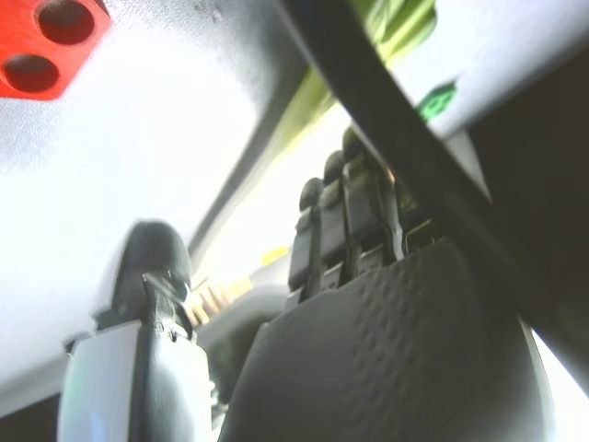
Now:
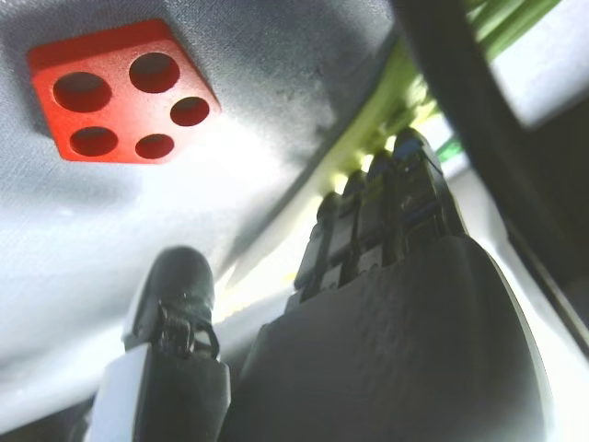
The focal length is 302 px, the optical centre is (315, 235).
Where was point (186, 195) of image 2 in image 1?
[106, 148]
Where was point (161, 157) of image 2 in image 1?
[45, 89]
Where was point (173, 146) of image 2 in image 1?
[58, 75]
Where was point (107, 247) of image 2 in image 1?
[24, 215]
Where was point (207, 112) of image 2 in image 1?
[92, 25]
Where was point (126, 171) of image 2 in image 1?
[13, 114]
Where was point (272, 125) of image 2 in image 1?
[197, 53]
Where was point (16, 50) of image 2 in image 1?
out of view
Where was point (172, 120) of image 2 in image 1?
[45, 35]
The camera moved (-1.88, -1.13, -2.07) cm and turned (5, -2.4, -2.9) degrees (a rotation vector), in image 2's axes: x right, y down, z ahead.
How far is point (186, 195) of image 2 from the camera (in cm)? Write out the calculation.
In image 1: (106, 148)
Lens distortion: small
Without the rotation = (106, 148) rotated by (-5, 2.4, 2.9) degrees = (132, 168)
Shift in x = 132 - 186 = -54 px
Pixels from centre = 132 - 315 = -183 px
Depth = (focal length * move right - pixels from centre * move ahead) / shift = (302 * (-1.88) - (-183) * (-2.07)) / (-54) = (-567.76 - 378.81) / (-54) = -946.57 / (-54) = 17.5 cm
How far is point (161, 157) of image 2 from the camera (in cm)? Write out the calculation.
In image 1: (45, 89)
Lens distortion: small
Without the rotation = (45, 89) rotated by (-5, 2.4, 2.9) degrees = (83, 113)
Shift in x = 83 - 161 = -78 px
Pixels from centre = 83 - 315 = -232 px
Depth = (focal length * move right - pixels from centre * move ahead) / shift = (302 * (-1.88) - (-232) * (-2.07)) / (-78) = (-567.76 - 480.24) / (-78) = -1048 / (-78) = 13.4 cm
